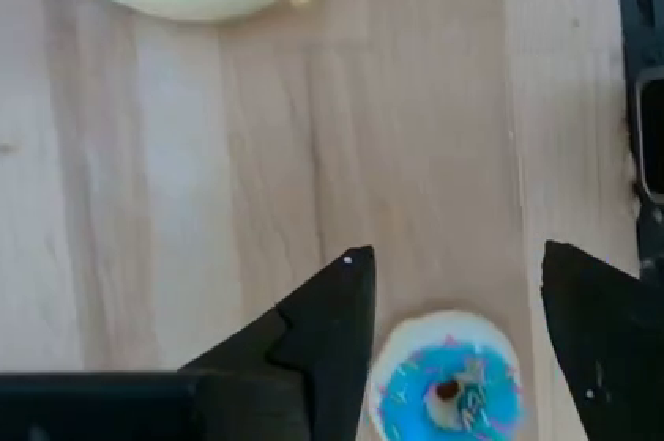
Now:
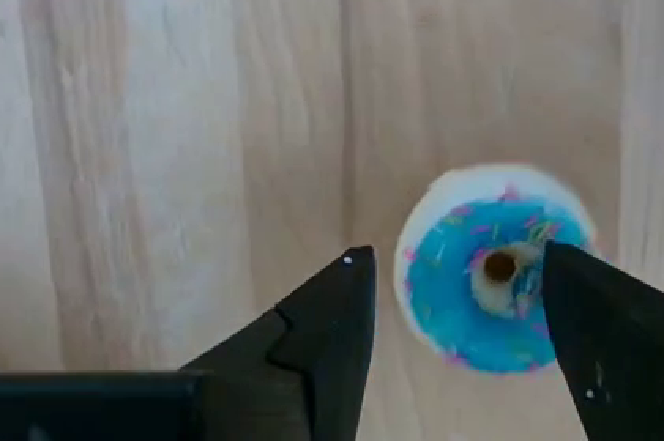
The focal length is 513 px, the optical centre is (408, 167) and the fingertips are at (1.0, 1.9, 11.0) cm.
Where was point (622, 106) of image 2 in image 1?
[526, 259]
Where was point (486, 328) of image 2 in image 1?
[441, 439]
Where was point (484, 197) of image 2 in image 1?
[433, 344]
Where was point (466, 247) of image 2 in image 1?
[422, 383]
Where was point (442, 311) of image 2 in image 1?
[407, 431]
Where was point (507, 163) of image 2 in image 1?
[447, 309]
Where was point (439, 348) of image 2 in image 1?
out of view
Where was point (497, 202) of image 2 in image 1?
[442, 348]
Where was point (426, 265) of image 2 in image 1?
[393, 400]
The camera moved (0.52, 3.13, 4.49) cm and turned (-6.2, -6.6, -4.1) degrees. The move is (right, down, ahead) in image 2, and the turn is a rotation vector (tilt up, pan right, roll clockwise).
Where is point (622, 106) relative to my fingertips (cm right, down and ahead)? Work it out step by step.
In image 1: (526, 259)
Lens distortion: small
Corrected for the turn = (526, 259) rotated by (6.2, 6.6, 4.1) degrees = (583, 215)
Disparity in y = 215 - 106 = 109 px
Pixels from centre = 215 - 167 = 48 px
Depth = (focal length * move down - pixels from centre * move ahead) / disparity = (513 * 3.13 - 48 * 4.49) / 109 = (1605.69 - 215.52) / 109 = 1390.17 / 109 = 12.8 cm
Right of the camera = (x - centre x) * depth / focal length = (622 - 408) * 12.8 / 513 = 5.3 cm
Down from the camera = (y - centre y) * depth / focal length = (106 - 167) * 12.8 / 513 = -1.5 cm
From the fingertips = (right, down, depth) - fingertips = (5.3, -1.5, 12.8) - (1.0, 1.9, 11.0) = (4.3, -3.4, 1.8) cm
Between the fingers? no
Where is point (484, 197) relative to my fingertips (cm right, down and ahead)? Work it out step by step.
In image 1: (433, 344)
Lens distortion: small
Corrected for the turn = (433, 344) rotated by (6.2, 6.6, 4.1) degrees = (481, 289)
Disparity in y = 289 - 197 = 92 px
Pixels from centre = 289 - 167 = 122 px
Depth = (focal length * move down - pixels from centre * move ahead) / disparity = (513 * 3.13 - 122 * 4.49) / 92 = (1605.69 - 547.78) / 92 = 1057.91 / 92 = 11.5 cm
Right of the camera = (x - centre x) * depth / focal length = (484 - 408) * 11.5 / 513 = 1.7 cm
Down from the camera = (y - centre y) * depth / focal length = (197 - 167) * 11.5 / 513 = 0.7 cm
From the fingertips = (right, down, depth) - fingertips = (1.7, 0.7, 11.5) - (1.0, 1.9, 11.0) = (0.7, -1.2, 0.5) cm
Between the fingers? maybe
